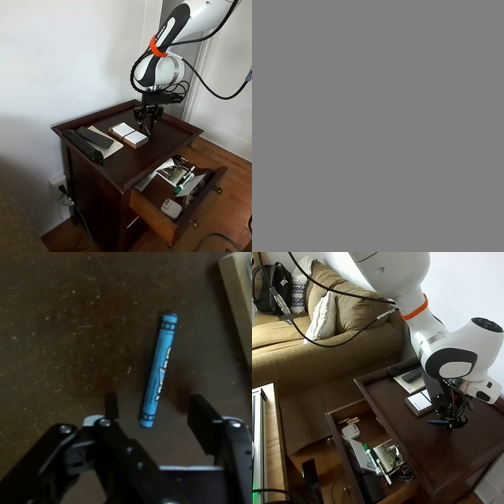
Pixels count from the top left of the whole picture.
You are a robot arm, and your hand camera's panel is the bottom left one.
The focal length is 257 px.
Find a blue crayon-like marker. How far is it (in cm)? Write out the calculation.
Location: (158, 370)
Opposite edges: (145, 427), (170, 313)
Size in the image = √((170 − 145)² + (427 − 313)²) = 117 px
True size ≈ 7.6 cm
Depth = focal length × true size ÷ size in the image = 257 × 7.6 ÷ 117 = 16.7 cm
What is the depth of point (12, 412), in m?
0.173
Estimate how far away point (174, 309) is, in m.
0.157
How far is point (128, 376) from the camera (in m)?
0.169
